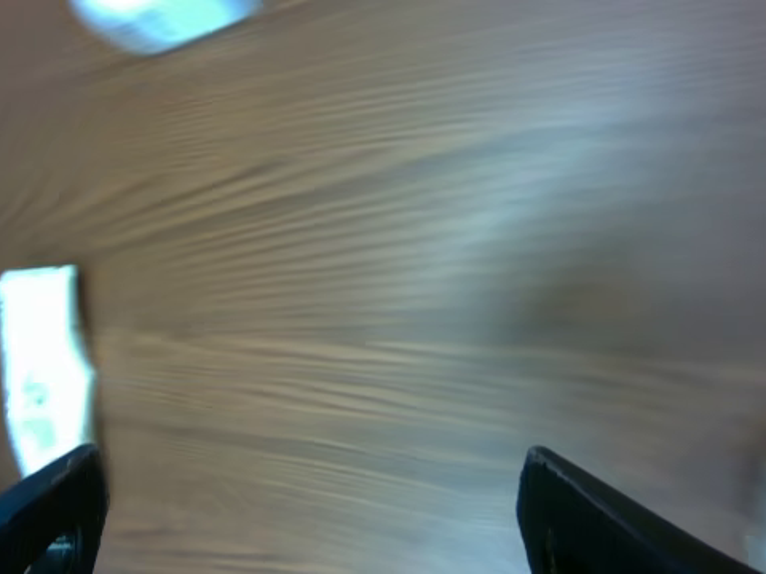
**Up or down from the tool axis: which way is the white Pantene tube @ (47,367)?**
down

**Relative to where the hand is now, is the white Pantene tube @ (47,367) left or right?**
left

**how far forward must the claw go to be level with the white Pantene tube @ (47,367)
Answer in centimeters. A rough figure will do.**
approximately 27 centimeters

